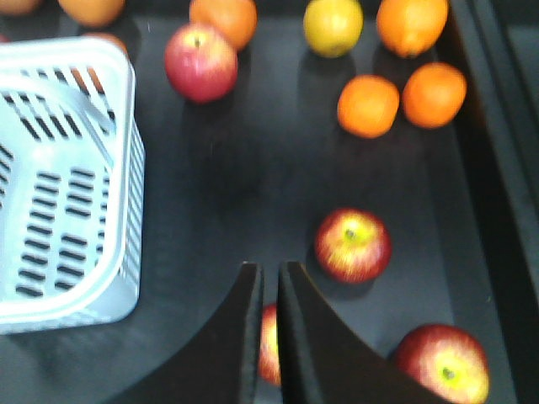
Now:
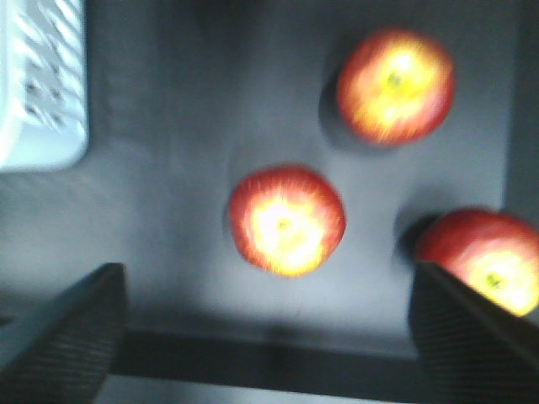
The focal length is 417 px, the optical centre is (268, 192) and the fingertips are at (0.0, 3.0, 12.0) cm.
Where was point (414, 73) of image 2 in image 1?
[361, 230]
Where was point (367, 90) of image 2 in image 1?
[333, 242]
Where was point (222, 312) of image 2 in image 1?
out of view
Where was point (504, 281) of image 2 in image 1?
[455, 372]
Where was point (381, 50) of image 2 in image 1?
[338, 219]
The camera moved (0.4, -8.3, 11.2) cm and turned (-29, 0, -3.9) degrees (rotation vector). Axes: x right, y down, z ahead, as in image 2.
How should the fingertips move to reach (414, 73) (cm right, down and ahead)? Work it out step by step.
Same point in image 1: (361, 230)
Lens distortion: small
With the camera's turn undone = (361, 230) rotated by (29, 0, 3.9) degrees = (374, 16)
Disparity in y = 16 - 73 = -57 px
Pixels from centre = 16 - 192 = -176 px
Depth = (focal length * move down - pixels from centre * move ahead) / disparity = (417 * (-8.3) - (-176) * 11.2) / (-57) = (-3461.1 - (-1971.2)) / (-57) = -1489.9 / (-57) = 26.1 cm
Right of the camera = (x - centre x) * depth / focal length = (414 - 268) * 26.1 / 417 = 9.1 cm
Down from the camera = (y - centre y) * depth / focal length = (73 - 192) * 26.1 / 417 = -7.4 cm
From the fingertips = (right, down, depth) - fingertips = (9.1, -7.4, 26.1) - (0.0, 3.0, 12.0) = (9.1, -10.4, 14.1) cm
Between the fingers? no
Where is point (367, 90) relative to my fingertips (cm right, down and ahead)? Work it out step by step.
Same point in image 1: (333, 242)
Lens distortion: small
With the camera's turn undone = (333, 242) rotated by (29, 0, 3.9) degrees = (341, 27)
Disparity in y = 27 - 90 = -63 px
Pixels from centre = 27 - 192 = -165 px
Depth = (focal length * move down - pixels from centre * move ahead) / disparity = (417 * (-8.3) - (-165) * 11.2) / (-63) = (-3461.1 - (-1848)) / (-63) = -1613.1 / (-63) = 25.6 cm
Right of the camera = (x - centre x) * depth / focal length = (367 - 268) * 25.6 / 417 = 6.1 cm
Down from the camera = (y - centre y) * depth / focal length = (90 - 192) * 25.6 / 417 = -6.3 cm
From the fingertips = (right, down, depth) - fingertips = (6.1, -6.3, 25.6) - (0.0, 3.0, 12.0) = (6.1, -9.3, 13.6) cm
Between the fingers? no
